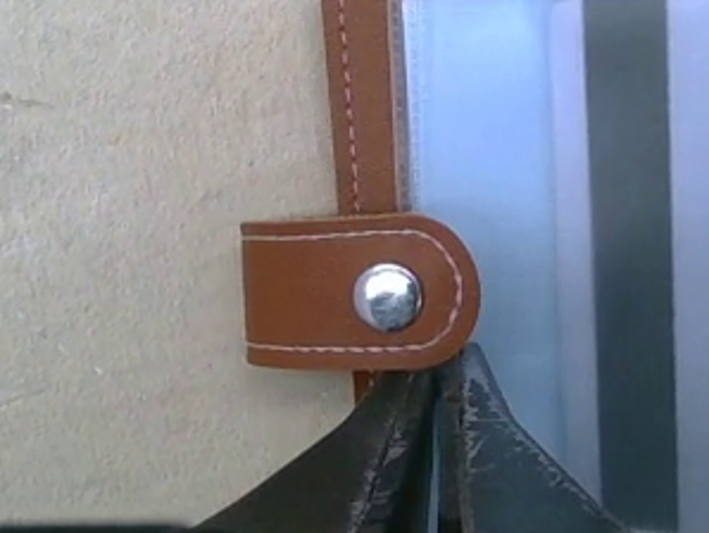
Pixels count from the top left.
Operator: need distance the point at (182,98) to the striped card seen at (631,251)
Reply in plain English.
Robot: Looks like 8 cm.
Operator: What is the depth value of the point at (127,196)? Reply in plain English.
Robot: About 16 cm.
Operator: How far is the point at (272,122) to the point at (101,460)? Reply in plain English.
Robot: Best guess: 6 cm.
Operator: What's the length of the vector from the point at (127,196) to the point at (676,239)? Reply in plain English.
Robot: I get 9 cm.
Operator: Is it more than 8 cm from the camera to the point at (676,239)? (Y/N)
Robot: Y
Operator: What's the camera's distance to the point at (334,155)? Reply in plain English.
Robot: Looks like 15 cm.
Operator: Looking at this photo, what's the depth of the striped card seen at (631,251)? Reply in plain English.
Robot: Roughly 15 cm.
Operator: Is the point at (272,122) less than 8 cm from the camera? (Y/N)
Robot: N
